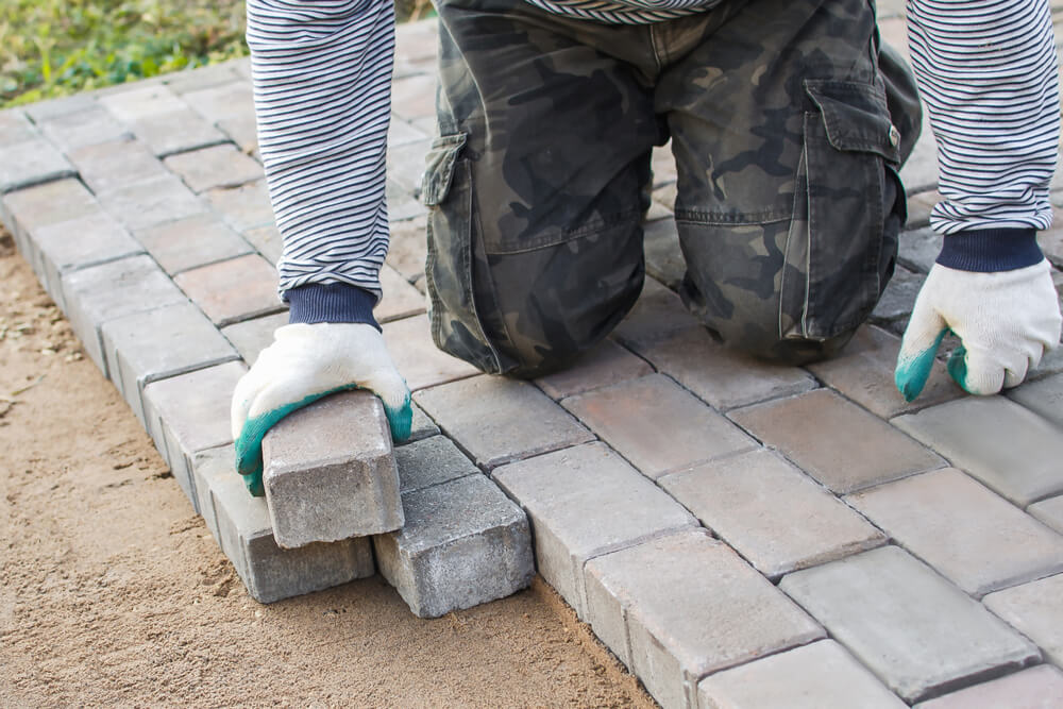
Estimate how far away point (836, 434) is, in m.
2.096
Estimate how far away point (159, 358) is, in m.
2.643
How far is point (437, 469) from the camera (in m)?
2.137
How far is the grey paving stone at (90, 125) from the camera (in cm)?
388.9
